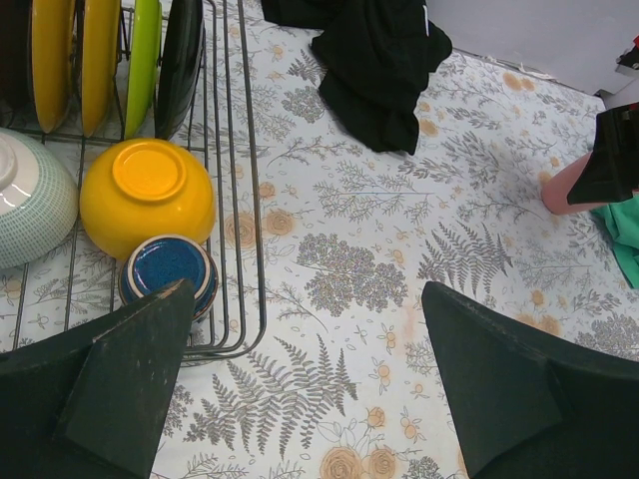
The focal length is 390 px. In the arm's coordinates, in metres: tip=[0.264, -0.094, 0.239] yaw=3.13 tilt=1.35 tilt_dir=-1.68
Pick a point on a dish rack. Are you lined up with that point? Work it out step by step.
Dish rack: pixel (223, 338)
Going straight down, the gripper lands at: (211, 368)
Error right in the picture ~ 0.007 m
Error up in the picture ~ 0.024 m
Picture right, in the arm's axes = (cos(yaw), sin(yaw)) = (cos(3.13), sin(3.13)) = (-1.000, 0.012)
Picture up, in the arm's axes = (-sin(yaw), cos(yaw)) = (-0.012, -1.000)
Move = error right * picture right + error up * picture up = 0.007 * (-1.000, 0.012) + 0.024 * (-0.012, -1.000) = (-0.007, -0.024) m
Goal = tip + move = (0.264, -0.094) + (-0.007, -0.024) = (0.257, -0.118) m
Distance to move = sqrt((-0.007)**2 + (-0.024)**2) = 0.025 m
Lined up (within 0.02 m)? 0.025 >= 0.02, so no
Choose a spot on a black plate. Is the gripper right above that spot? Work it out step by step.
Black plate: pixel (185, 30)
Going straight down, the gripper lands at: (211, 368)
Error right in the picture ~ -0.069 m
Error up in the picture ~ 0.216 m
Picture right, in the arm's axes = (cos(yaw), sin(yaw)) = (cos(3.13), sin(3.13)) = (-1.000, 0.012)
Picture up, in the arm's axes = (-sin(yaw), cos(yaw)) = (-0.012, -1.000)
Move = error right * picture right + error up * picture up = -0.069 * (-1.000, 0.012) + 0.216 * (-0.012, -1.000) = (0.066, -0.217) m
Goal = tip + move = (0.264, -0.094) + (0.066, -0.217) = (0.330, -0.311) m
Distance to move = sqrt(0.066**2 + (-0.217)**2) = 0.227 m
Lined up (within 0.02 m)? 0.227 >= 0.02, so no
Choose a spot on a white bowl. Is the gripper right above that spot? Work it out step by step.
White bowl: pixel (38, 190)
Going straight down, the gripper lands at: (211, 368)
Error right in the picture ~ -0.145 m
Error up in the picture ~ 0.103 m
Picture right, in the arm's axes = (cos(yaw), sin(yaw)) = (cos(3.13), sin(3.13)) = (-1.000, 0.012)
Picture up, in the arm's axes = (-sin(yaw), cos(yaw)) = (-0.012, -1.000)
Move = error right * picture right + error up * picture up = -0.145 * (-1.000, 0.012) + 0.103 * (-0.012, -1.000) = (0.144, -0.105) m
Goal = tip + move = (0.264, -0.094) + (0.144, -0.105) = (0.408, -0.199) m
Distance to move = sqrt(0.144**2 + (-0.105)**2) = 0.178 m
Lined up (within 0.02 m)? 0.178 >= 0.02, so no
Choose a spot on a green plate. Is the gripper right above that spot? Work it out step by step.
Green plate: pixel (147, 22)
Going straight down, the gripper lands at: (211, 368)
Error right in the picture ~ -0.094 m
Error up in the picture ~ 0.213 m
Picture right, in the arm's axes = (cos(yaw), sin(yaw)) = (cos(3.13), sin(3.13)) = (-1.000, 0.012)
Picture up, in the arm's axes = (-sin(yaw), cos(yaw)) = (-0.012, -1.000)
Move = error right * picture right + error up * picture up = -0.094 * (-1.000, 0.012) + 0.213 * (-0.012, -1.000) = (0.091, -0.214) m
Goal = tip + move = (0.264, -0.094) + (0.091, -0.214) = (0.355, -0.308) m
Distance to move = sqrt(0.091**2 + (-0.214)**2) = 0.233 m
Lined up (within 0.02 m)? 0.233 >= 0.02, so no
